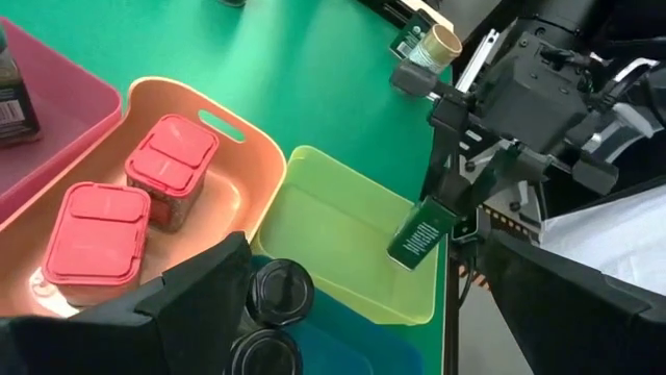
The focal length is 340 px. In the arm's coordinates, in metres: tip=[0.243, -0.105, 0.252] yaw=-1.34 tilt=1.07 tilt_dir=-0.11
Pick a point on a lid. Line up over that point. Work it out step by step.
Lid: at (98, 235)
Where the gripper would land: (199, 358)
Gap right in the image ≈ -0.091 m
Gap up in the image ≈ 0.049 m
Image right, in the arm's axes = (cos(yaw), sin(yaw)) = (cos(-1.34), sin(-1.34)) = (0.229, -0.973)
Image up, in the arm's axes = (-sin(yaw), cos(yaw)) = (0.973, 0.229)
Move = gap right × image right + gap up × image up = -0.091 × (0.229, -0.973) + 0.049 × (0.973, 0.229) = (0.027, 0.100) m
Goal = tip + move = (0.243, -0.105) + (0.027, 0.100) = (0.270, -0.005) m
Distance to move = √(0.027² + 0.100²) = 0.104 m
Lined up before moving (within 0.02 m)? 0.104 ≥ 0.02, so no
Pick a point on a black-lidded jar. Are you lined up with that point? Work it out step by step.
Black-lidded jar: at (264, 353)
Where the gripper would land: (199, 358)
Gap right in the image ≈ 0.015 m
Gap up in the image ≈ -0.011 m
Image right, in the arm's axes = (cos(yaw), sin(yaw)) = (cos(-1.34), sin(-1.34)) = (0.229, -0.973)
Image up, in the arm's axes = (-sin(yaw), cos(yaw)) = (0.973, 0.229)
Move = gap right × image right + gap up × image up = 0.015 × (0.229, -0.973) + (-0.011) × (0.973, 0.229) = (-0.007, -0.017) m
Goal = tip + move = (0.243, -0.105) + (-0.007, -0.017) = (0.236, -0.122) m
Distance to move = √((-0.007)² + (-0.017)²) = 0.018 m
Lined up (within 0.02 m)? 0.018 < 0.02, so yes
